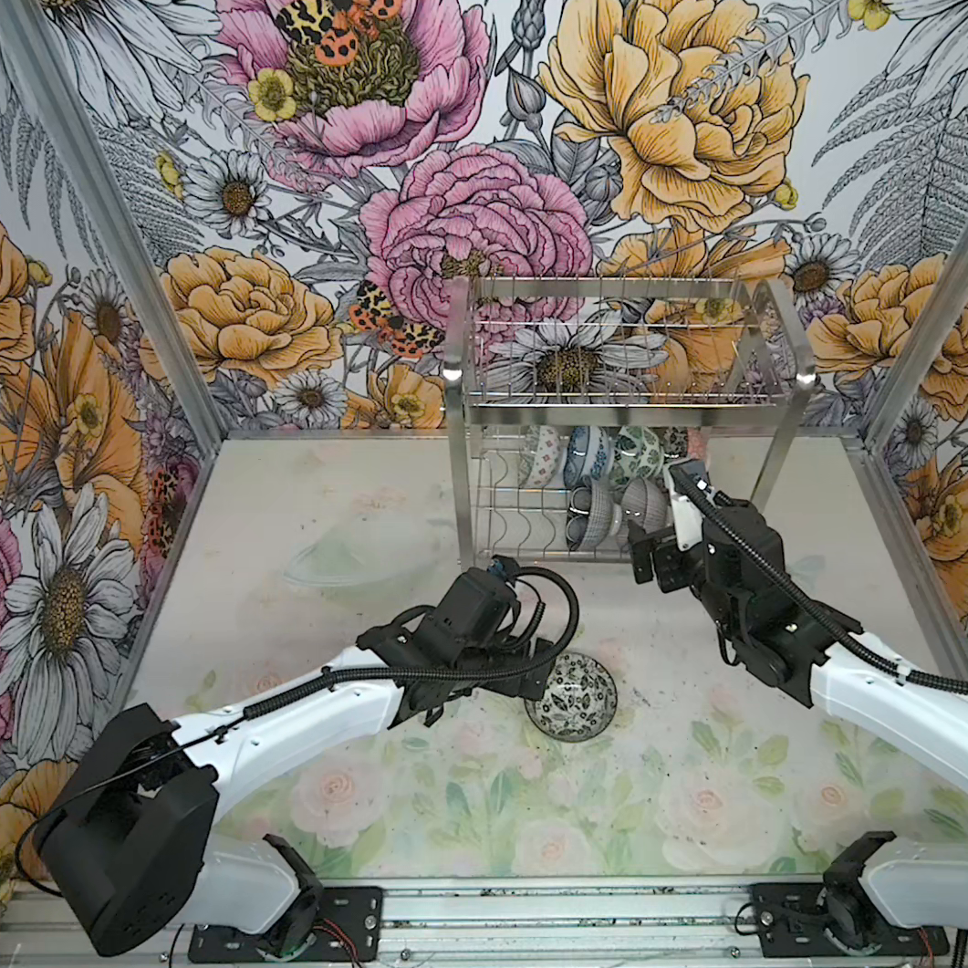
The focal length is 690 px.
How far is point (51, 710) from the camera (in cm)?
83.3
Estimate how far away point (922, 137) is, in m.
0.893
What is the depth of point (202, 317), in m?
1.077
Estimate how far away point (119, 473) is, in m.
0.969
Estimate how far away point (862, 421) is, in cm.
126.7
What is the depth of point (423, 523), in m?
1.100
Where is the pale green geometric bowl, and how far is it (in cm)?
(542, 440), 103.9 cm
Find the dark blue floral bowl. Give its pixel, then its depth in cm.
(577, 498), 106.1 cm
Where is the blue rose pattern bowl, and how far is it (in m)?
(577, 443), 1.140 m
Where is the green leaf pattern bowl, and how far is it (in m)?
(641, 453), 1.045 m
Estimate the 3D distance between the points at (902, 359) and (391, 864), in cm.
107.1
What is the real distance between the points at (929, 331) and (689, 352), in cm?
37.0
